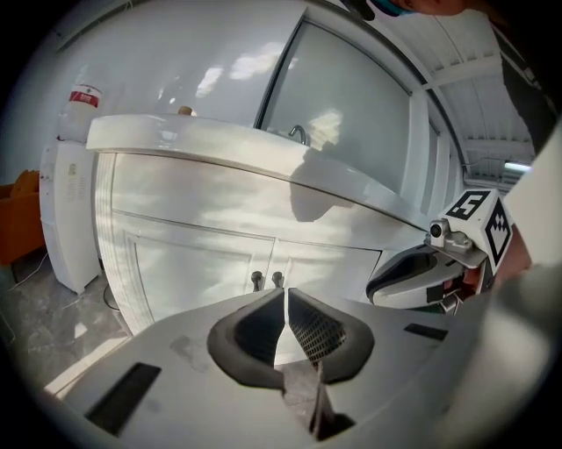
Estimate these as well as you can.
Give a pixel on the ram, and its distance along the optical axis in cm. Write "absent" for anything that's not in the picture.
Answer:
absent
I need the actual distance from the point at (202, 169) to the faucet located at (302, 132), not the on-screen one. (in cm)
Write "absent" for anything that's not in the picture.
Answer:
53.7 centimetres.
